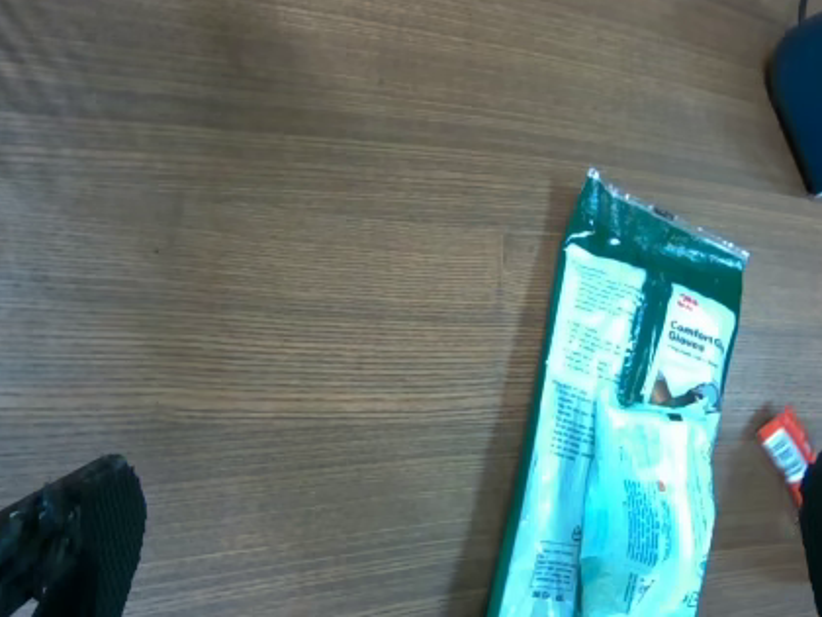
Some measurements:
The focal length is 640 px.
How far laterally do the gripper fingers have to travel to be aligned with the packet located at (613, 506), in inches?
About 2.7 in to the right, I think.
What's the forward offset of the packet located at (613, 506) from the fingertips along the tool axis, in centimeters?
Approximately 16.1 cm.
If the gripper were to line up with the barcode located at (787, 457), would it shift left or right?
The answer is right.
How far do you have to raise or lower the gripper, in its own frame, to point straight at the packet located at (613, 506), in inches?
The up/down move of the end effector in its own frame that lines it up with the packet located at (613, 506) is 6.9 in down.
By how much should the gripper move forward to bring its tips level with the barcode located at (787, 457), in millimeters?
Roughly 242 mm ahead of the tips.
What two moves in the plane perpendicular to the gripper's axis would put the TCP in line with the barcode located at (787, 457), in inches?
Move the gripper 7.9 in to the right and 8.6 in down.
